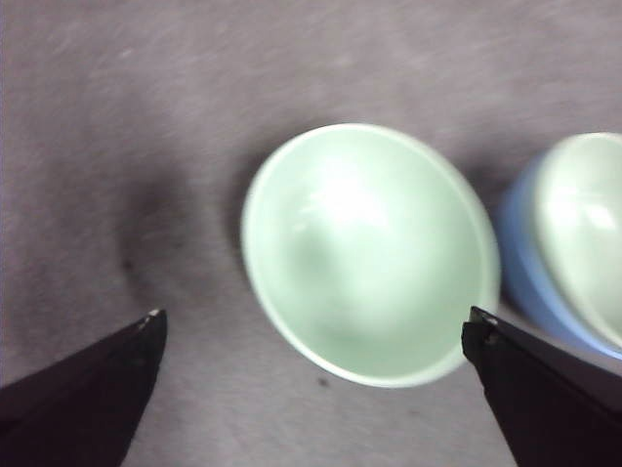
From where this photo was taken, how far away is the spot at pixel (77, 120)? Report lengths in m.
0.264 meters.
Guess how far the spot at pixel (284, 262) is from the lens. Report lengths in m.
0.258 meters.
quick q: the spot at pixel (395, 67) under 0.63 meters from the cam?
Yes.
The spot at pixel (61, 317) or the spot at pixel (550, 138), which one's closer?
The spot at pixel (61, 317).
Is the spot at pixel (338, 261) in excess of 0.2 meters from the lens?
Yes.
